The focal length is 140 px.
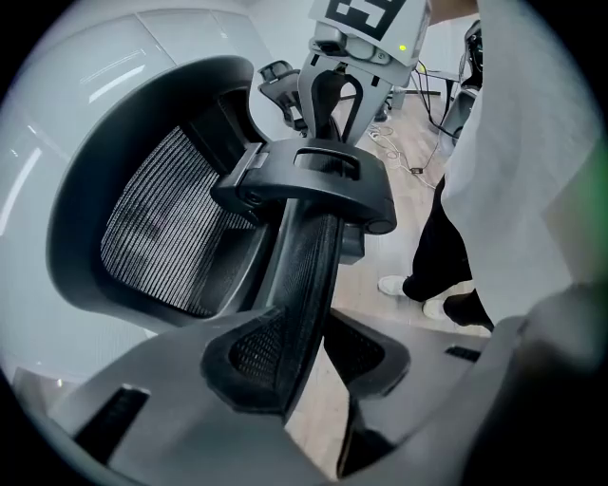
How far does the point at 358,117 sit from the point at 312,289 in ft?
0.595

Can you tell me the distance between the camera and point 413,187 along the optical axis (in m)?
0.981

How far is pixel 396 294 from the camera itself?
732 millimetres

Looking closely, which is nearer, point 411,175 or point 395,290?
point 395,290

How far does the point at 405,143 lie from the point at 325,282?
1897 mm

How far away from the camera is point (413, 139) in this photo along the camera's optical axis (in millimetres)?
1197

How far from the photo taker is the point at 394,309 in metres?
0.702

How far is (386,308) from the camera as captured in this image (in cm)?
72.4

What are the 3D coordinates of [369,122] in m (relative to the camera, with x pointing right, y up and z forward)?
(0.072, 0.133, 0.126)

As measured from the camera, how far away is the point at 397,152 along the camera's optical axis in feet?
3.878

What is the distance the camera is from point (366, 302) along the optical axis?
780mm

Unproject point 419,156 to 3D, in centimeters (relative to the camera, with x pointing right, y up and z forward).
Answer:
(115.4, 85.6, 109.0)

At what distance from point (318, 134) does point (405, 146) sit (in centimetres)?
170.7

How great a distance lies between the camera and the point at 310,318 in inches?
3.44

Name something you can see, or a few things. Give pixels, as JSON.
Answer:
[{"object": "headrest", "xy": [157, 228]}]

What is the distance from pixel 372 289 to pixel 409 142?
5.327ft
